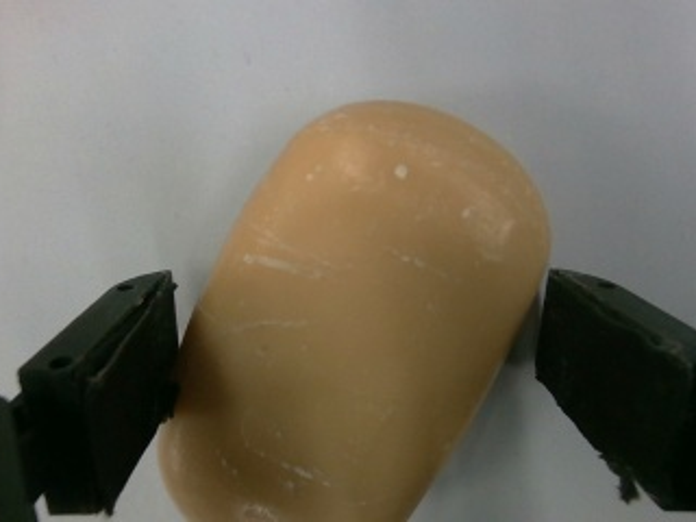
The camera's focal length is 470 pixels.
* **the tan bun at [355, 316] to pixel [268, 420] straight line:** 2.8 cm
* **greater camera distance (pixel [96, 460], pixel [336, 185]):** Pixel [336, 185]
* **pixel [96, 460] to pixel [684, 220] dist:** 12.6 cm
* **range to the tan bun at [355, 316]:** 9.3 cm
